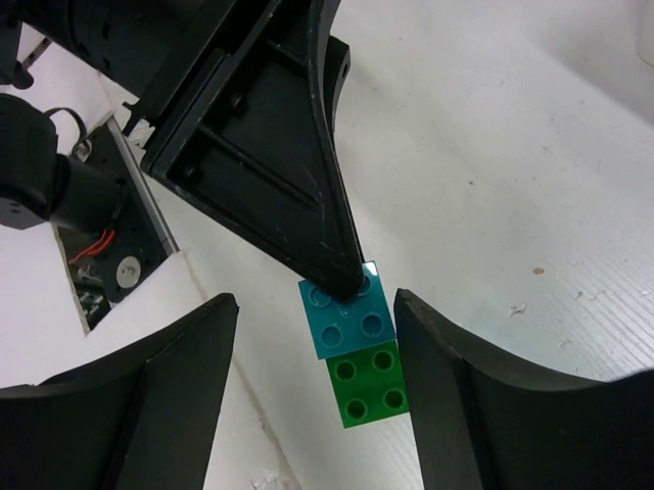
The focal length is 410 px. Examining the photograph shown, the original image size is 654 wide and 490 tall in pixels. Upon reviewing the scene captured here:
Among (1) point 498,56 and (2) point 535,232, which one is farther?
(1) point 498,56

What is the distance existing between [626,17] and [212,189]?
27.9 centimetres

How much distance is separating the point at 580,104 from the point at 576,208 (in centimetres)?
6.8

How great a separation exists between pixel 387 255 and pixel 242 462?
18.0 cm

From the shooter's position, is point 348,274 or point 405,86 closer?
point 348,274

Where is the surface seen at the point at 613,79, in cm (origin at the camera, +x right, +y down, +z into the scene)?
(17.5, -10.4, 24.6)

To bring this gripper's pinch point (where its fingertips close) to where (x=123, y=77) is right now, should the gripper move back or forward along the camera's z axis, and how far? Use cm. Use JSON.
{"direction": "forward", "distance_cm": 2.0}

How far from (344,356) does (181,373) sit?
7.3cm

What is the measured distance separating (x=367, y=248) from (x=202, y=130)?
0.169m

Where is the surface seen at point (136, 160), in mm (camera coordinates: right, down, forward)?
(-198, -90, 413)

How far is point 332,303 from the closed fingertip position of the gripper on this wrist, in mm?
8

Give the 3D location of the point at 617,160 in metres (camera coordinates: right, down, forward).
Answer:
(0.170, -0.051, 0.235)

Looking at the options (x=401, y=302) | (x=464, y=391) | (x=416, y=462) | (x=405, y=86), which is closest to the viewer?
(x=464, y=391)

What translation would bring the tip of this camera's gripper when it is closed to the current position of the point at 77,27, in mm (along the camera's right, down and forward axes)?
(-98, -110, 15)

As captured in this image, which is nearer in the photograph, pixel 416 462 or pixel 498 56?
pixel 416 462

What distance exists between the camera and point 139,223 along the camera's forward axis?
38.3 cm

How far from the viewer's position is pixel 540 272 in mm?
239

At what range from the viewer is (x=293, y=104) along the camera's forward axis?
5.76 inches

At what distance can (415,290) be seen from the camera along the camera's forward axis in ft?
0.875

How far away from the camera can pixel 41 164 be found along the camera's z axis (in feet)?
0.999

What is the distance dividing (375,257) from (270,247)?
0.485 ft

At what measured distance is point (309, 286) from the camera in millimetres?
155

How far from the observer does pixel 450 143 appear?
0.916 feet

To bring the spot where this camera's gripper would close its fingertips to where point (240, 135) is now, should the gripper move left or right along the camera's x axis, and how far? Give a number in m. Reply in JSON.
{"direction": "left", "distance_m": 0.027}

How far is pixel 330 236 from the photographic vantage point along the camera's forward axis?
14.6cm

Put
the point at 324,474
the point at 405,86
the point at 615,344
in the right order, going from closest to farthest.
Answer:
1. the point at 615,344
2. the point at 324,474
3. the point at 405,86

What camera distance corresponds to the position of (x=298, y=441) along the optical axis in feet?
0.904
